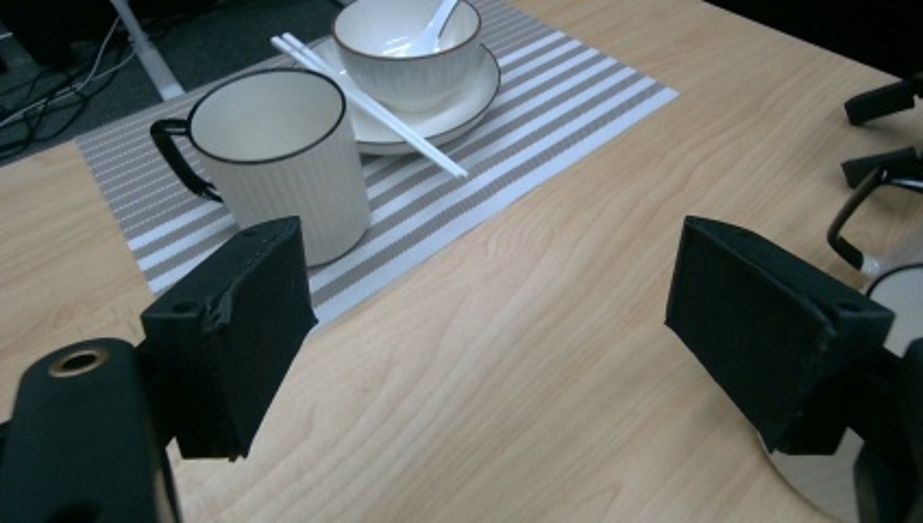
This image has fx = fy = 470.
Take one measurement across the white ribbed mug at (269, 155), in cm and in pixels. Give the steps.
Physical size ≈ 12.3 cm
Endpoints: (227, 81), (328, 259)
Size in pixels = √((328 - 227)² + (259 - 81)²) = 205 px
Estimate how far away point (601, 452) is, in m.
0.243
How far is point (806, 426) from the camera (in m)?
0.072
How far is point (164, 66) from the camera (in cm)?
157.1
